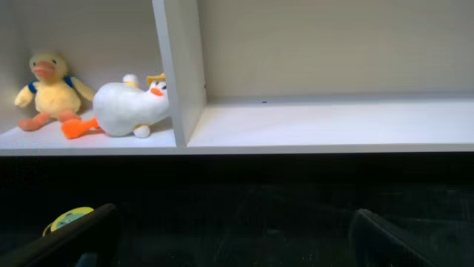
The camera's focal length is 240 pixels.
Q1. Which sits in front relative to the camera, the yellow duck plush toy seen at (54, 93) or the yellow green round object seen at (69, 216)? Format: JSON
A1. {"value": "yellow green round object"}

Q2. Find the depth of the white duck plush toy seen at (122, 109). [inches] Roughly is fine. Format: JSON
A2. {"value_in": 13}

